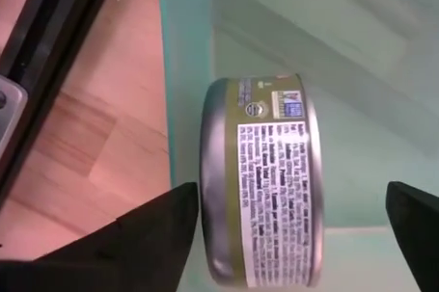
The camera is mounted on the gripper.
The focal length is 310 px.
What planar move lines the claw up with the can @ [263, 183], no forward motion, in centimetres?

1.1 cm left and 1.2 cm up

